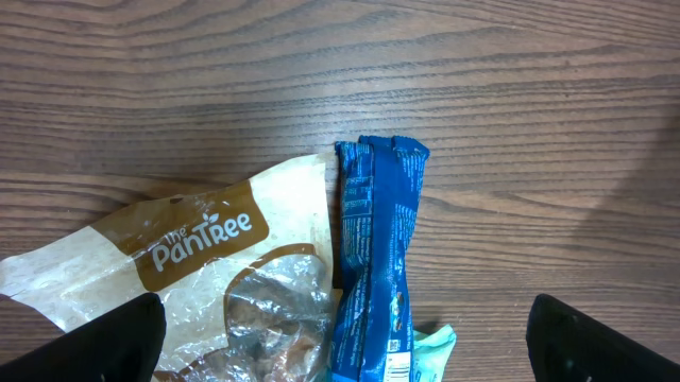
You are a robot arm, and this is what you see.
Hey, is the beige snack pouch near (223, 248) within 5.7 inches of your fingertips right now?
yes

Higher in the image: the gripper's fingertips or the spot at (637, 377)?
The gripper's fingertips are higher in the image.

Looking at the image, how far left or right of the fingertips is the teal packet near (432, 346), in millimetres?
63 millimetres to the right, roughly.

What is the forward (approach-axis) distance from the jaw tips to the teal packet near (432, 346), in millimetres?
Around 94 millimetres forward.

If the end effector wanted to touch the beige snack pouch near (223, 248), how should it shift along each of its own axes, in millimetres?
It's 63 millimetres to the left, 37 millimetres down and 82 millimetres forward in the gripper's frame.

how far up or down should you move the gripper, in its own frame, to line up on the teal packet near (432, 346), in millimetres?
For the arm to point straight at the teal packet near (432, 346), its up/down shift in the end effector's frame is 126 millimetres down.

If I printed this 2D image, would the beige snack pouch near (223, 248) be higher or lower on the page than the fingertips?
In the 2D image, the beige snack pouch near (223, 248) appears higher than the fingertips.

